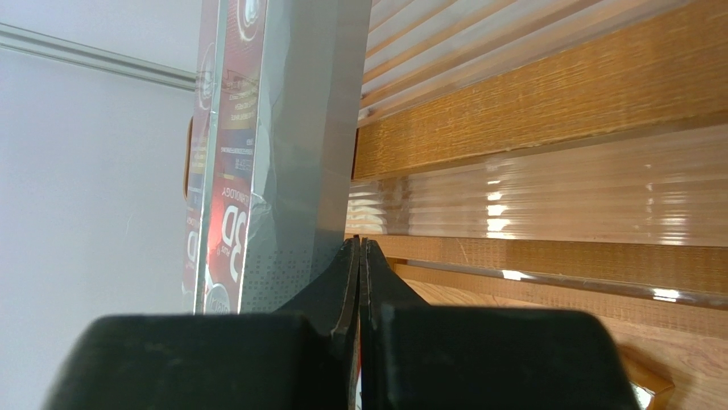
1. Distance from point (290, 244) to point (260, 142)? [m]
0.034 m
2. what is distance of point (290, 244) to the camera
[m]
0.119 m
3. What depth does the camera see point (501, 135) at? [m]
0.088 m
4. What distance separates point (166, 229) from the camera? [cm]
73.8 cm
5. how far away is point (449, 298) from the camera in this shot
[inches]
18.6 in
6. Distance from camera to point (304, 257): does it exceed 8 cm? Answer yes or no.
Yes
